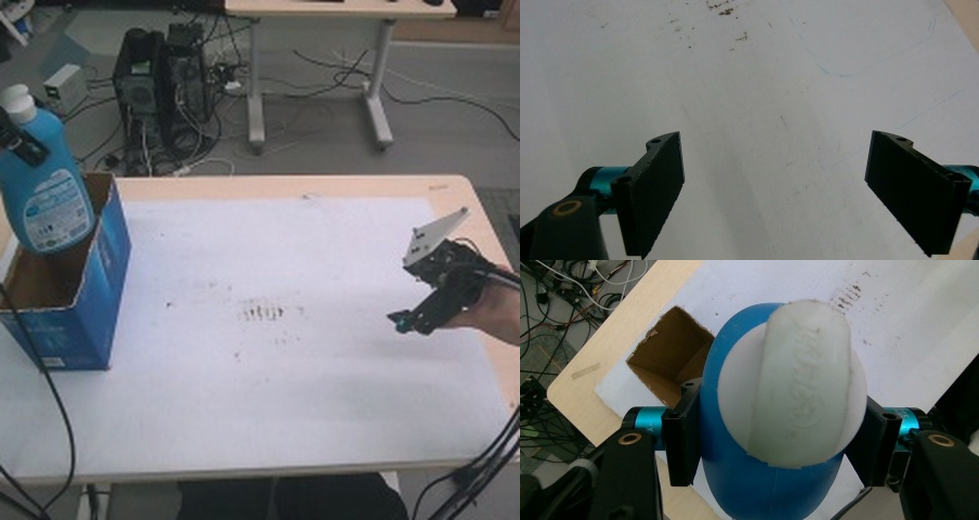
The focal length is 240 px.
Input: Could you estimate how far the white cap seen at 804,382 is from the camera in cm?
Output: 5.9 centimetres.
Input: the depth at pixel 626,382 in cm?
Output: 45.7 centimetres.
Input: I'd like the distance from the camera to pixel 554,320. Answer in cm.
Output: 117.1 centimetres.
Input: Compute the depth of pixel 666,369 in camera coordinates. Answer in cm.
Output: 38.9 centimetres.
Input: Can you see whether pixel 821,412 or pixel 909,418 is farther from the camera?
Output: Pixel 909,418.
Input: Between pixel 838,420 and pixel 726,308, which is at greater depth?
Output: Pixel 726,308.
